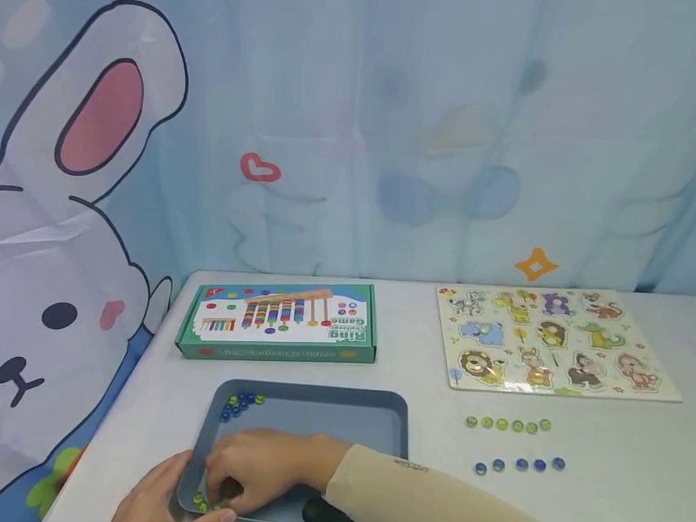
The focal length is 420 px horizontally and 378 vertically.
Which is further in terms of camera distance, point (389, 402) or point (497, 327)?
point (497, 327)

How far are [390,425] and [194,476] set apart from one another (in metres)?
0.264

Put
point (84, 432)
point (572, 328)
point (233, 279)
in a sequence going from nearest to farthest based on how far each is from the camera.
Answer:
1. point (84, 432)
2. point (572, 328)
3. point (233, 279)

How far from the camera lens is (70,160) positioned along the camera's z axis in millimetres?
456

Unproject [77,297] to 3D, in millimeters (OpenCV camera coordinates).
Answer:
(-352, 54, 517)

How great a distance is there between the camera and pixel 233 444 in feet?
1.578

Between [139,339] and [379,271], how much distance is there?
0.442 metres

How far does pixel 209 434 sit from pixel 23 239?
36.2 centimetres

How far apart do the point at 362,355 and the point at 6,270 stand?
1.571 feet

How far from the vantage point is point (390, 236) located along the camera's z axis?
2.401ft

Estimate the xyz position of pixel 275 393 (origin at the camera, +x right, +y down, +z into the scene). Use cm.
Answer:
(-10.9, 21.8, 61.7)

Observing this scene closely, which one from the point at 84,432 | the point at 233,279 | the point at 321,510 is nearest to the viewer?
the point at 321,510

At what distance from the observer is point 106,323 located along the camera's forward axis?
564mm

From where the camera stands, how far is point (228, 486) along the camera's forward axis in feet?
1.652

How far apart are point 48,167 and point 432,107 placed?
478 millimetres

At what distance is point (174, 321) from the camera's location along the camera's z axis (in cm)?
73.5

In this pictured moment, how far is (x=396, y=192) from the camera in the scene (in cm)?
66.5

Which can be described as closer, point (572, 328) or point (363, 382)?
point (363, 382)

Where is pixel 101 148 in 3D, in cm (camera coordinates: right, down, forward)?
(-30.5, -15.5, 49.1)

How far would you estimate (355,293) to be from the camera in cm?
72.0

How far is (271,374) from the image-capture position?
63.2 cm

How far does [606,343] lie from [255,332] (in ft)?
1.760
